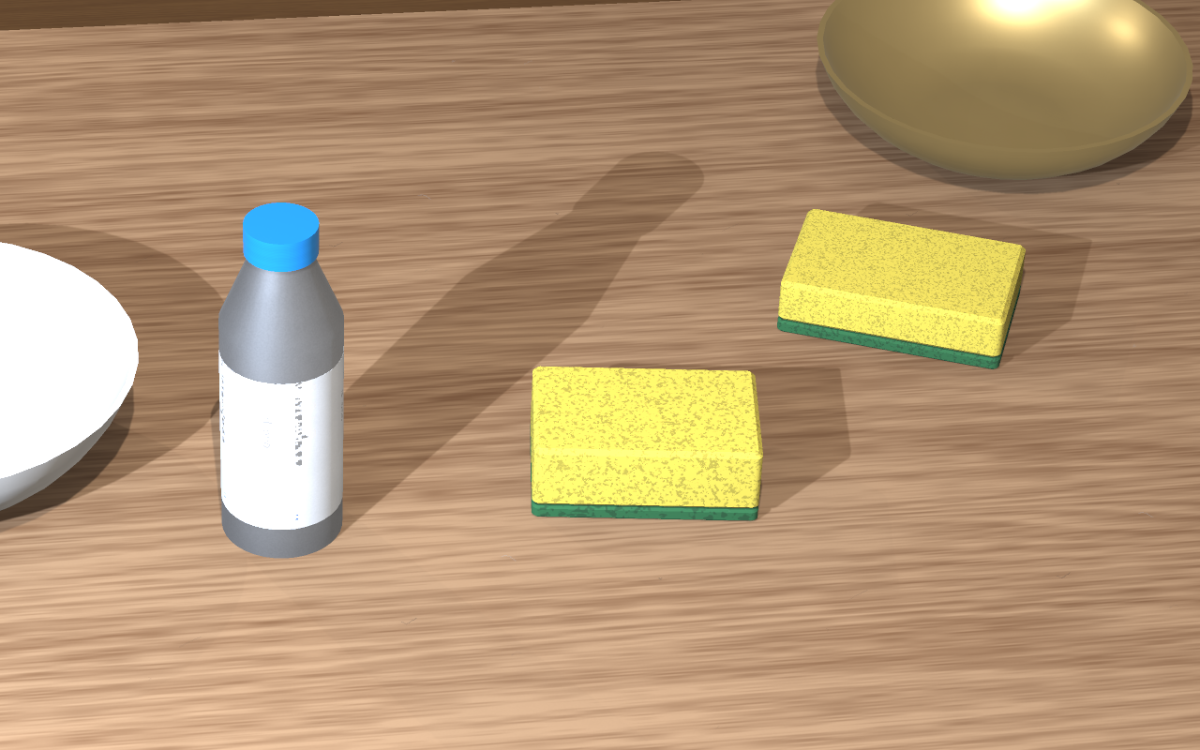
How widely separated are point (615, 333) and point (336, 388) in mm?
210

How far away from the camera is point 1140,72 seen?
1.847 m

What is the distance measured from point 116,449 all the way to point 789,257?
0.339m

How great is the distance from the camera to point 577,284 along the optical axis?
67.47 inches

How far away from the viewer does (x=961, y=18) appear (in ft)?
6.189

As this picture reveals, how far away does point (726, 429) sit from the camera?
1.569 metres

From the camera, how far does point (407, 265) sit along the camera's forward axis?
1.720 m

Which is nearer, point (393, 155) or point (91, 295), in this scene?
point (91, 295)

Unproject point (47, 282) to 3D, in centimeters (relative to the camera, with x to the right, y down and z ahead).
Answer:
(-23.9, -4.0, 161.7)

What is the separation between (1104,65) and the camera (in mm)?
1863

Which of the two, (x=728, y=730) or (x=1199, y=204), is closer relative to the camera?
(x=728, y=730)

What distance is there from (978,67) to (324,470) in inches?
19.79

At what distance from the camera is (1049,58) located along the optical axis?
1877mm

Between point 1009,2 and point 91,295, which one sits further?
point 1009,2

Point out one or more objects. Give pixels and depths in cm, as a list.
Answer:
- sponge (645,443): 155.8 cm

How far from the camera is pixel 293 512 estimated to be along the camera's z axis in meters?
1.529

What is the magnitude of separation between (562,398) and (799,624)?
146mm

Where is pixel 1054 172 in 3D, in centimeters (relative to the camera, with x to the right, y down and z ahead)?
(21.4, -9.6, 176.3)
